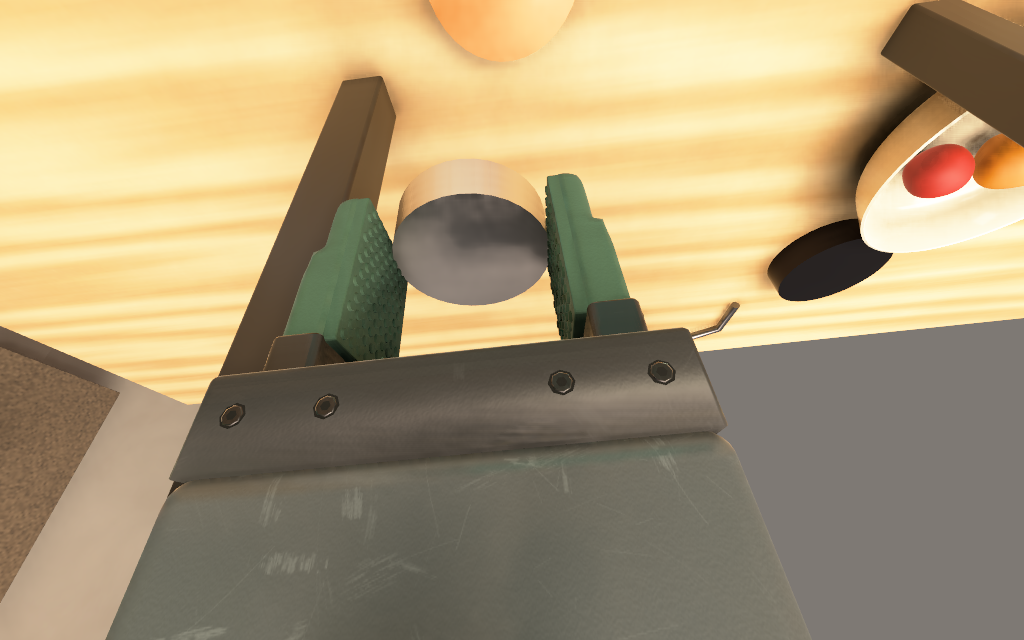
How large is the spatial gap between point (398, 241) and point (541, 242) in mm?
49

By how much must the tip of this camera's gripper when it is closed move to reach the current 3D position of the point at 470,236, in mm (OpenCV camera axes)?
(1, 3, -6)

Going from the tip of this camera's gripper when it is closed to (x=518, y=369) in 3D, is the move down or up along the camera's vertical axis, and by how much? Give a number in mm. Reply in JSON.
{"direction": "down", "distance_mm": 40}

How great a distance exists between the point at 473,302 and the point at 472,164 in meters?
0.056

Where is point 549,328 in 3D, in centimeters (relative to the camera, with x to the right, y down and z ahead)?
(5.0, 1.1, 47.8)

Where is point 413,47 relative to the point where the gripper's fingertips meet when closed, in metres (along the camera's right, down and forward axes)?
(-0.042, -0.128, 0.083)

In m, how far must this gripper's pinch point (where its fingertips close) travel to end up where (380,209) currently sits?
0.209

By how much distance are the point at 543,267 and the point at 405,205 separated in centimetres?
5.3

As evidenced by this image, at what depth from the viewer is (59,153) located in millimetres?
246

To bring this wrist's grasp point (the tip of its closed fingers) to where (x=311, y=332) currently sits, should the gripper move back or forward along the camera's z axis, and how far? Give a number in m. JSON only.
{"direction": "back", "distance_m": 0.043}

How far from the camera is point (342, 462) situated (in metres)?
0.060

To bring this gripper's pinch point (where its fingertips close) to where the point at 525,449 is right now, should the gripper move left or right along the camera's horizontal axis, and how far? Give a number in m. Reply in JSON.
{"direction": "right", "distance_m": 0.017}

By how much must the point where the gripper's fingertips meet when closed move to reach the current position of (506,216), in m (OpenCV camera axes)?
(0.014, -0.002, -0.012)

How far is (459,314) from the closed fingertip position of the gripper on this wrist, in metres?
0.315

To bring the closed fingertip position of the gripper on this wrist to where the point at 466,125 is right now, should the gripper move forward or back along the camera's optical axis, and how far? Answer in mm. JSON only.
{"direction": "forward", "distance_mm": 123}

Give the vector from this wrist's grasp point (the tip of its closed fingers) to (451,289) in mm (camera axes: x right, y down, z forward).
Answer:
(-9, 19, 16)

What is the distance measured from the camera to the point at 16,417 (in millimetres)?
1012

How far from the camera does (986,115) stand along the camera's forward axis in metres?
0.182

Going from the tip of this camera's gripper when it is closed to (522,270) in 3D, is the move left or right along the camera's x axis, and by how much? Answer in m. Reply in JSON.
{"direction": "right", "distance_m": 0.019}

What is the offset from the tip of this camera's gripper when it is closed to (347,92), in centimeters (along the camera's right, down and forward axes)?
(-8.1, -10.2, 8.4)
